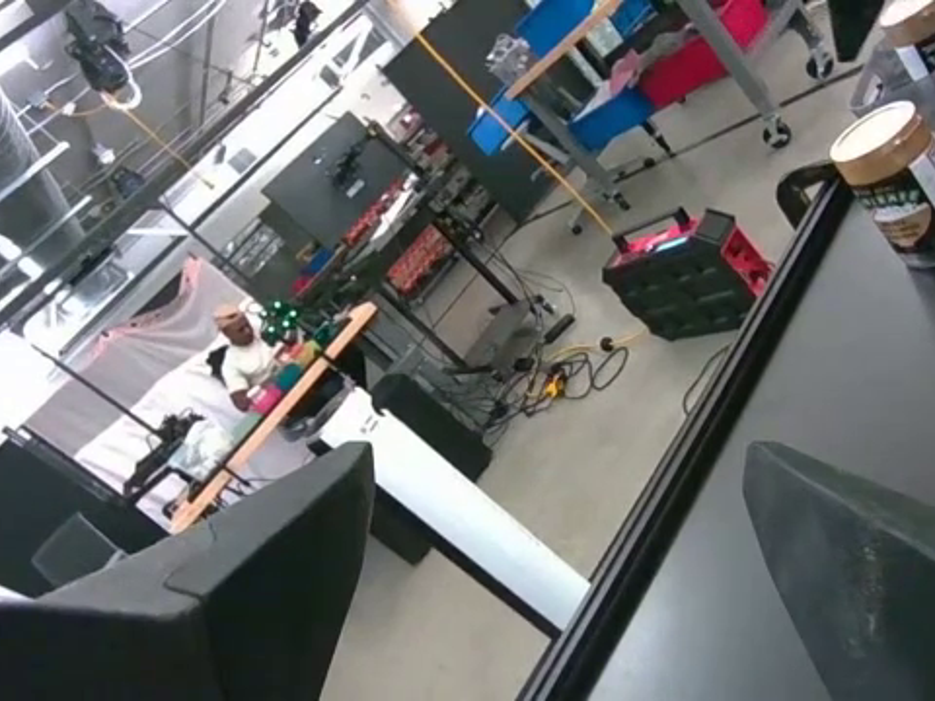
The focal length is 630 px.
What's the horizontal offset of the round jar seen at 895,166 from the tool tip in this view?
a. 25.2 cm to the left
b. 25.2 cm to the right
b

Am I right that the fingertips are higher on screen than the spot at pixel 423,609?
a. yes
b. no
a

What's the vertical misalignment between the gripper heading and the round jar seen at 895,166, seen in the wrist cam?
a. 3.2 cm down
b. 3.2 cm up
b

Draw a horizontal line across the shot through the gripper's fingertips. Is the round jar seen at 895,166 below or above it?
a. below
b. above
b

